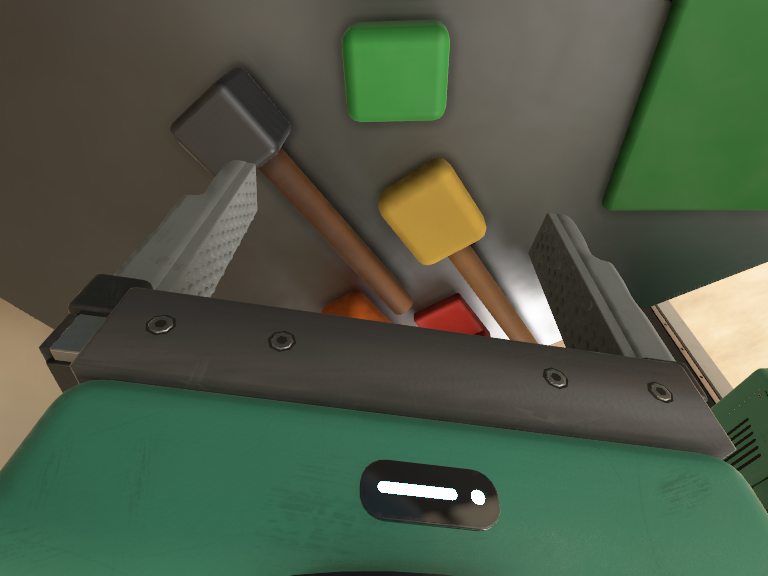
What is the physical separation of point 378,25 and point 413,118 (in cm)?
5.2

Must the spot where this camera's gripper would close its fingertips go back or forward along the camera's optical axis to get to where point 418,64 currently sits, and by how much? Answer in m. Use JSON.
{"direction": "forward", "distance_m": 0.066}

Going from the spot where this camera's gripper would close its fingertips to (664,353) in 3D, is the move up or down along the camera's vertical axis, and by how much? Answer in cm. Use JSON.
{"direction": "down", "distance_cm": 4.7}

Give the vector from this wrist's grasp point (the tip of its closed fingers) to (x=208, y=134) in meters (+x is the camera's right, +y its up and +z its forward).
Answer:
(-0.111, 0.061, 0.084)

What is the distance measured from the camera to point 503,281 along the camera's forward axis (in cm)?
36.7

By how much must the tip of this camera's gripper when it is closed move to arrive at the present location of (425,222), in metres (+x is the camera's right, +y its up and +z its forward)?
(0.023, 0.017, 0.137)

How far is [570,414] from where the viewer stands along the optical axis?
2.79 inches

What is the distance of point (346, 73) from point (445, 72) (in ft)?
0.18

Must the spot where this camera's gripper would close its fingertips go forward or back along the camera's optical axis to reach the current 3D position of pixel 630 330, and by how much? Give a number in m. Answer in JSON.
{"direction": "back", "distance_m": 0.051}

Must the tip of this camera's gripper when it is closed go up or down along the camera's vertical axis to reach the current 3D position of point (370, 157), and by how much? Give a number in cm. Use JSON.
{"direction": "up", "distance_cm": 6.4}

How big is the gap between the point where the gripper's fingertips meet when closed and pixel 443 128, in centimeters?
14.9

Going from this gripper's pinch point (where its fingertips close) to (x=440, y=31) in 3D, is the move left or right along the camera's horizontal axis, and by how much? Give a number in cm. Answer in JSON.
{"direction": "right", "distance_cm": 2.4}

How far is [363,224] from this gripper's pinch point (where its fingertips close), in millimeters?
175

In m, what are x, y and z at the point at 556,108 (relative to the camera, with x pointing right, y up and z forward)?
(0.113, 0.118, 0.272)

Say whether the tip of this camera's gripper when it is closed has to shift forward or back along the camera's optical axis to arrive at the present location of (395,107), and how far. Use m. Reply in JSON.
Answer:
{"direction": "forward", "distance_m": 0.081}

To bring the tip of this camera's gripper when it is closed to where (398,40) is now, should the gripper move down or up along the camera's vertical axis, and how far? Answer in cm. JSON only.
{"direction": "up", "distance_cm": 10.2}

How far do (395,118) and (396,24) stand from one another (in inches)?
1.88

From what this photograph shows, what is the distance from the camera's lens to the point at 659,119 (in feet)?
0.86

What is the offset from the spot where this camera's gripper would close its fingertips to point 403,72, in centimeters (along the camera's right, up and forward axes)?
(0.4, 9.0, 6.9)

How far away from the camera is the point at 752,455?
1.297ft
